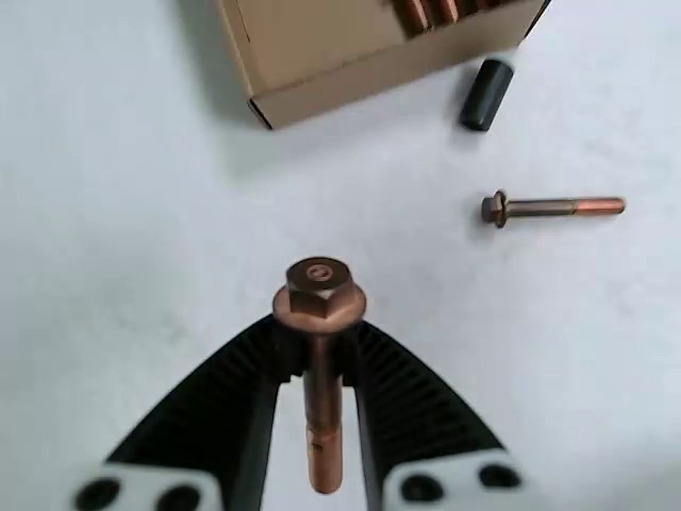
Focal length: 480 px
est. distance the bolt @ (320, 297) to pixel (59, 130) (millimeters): 246
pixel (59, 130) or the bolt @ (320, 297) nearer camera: bolt @ (320, 297)
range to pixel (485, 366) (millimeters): 262
